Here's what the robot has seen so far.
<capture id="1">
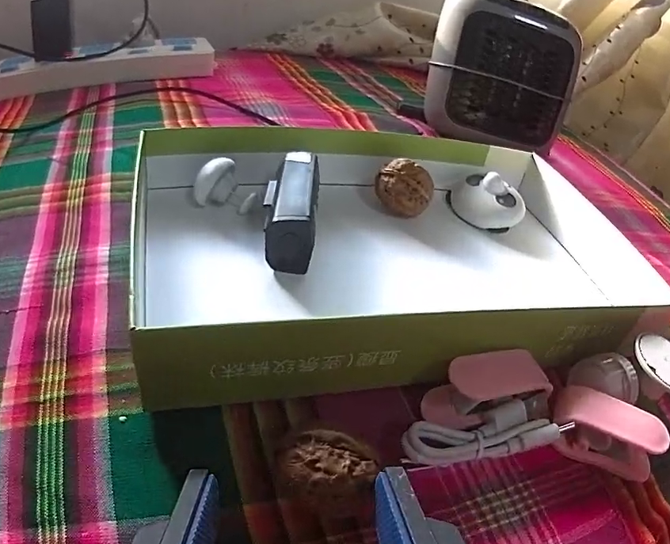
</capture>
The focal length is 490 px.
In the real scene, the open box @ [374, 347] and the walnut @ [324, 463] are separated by 42 mm, point to point.
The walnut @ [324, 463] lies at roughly 115 mm from the camera.
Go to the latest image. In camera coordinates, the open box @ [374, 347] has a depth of 147 mm.
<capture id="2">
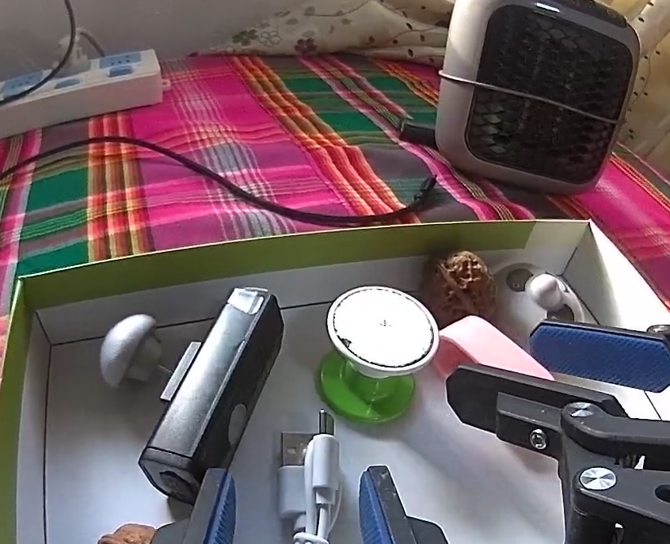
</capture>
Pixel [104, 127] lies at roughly 295 mm from the camera.
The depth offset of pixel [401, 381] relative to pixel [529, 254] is -50 mm.
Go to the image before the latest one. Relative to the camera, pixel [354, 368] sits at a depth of 151 mm.
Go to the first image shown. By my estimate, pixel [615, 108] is 735 mm from the camera.
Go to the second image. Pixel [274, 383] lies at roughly 159 mm from the camera.
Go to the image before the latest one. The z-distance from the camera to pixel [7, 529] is 99 mm.
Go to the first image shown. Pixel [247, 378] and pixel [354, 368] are 34 mm apart.
